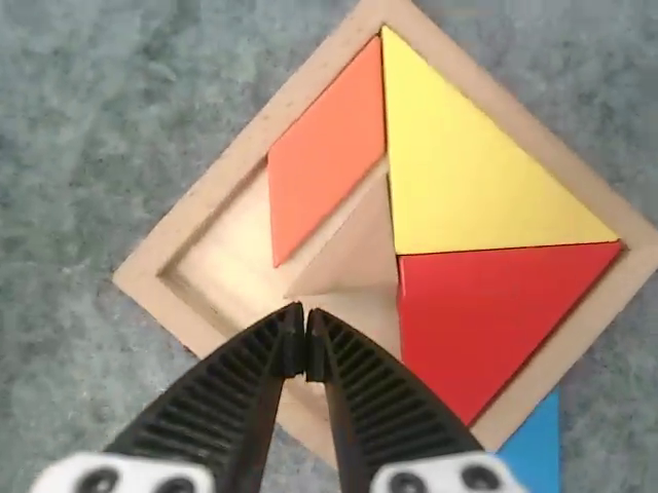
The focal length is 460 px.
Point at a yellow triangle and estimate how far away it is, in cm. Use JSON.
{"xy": [469, 190], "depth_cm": 14.3}
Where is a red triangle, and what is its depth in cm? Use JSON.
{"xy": [478, 310], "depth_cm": 14.3}
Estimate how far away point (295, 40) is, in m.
0.154
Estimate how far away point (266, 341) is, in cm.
11.2
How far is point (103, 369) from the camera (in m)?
0.150
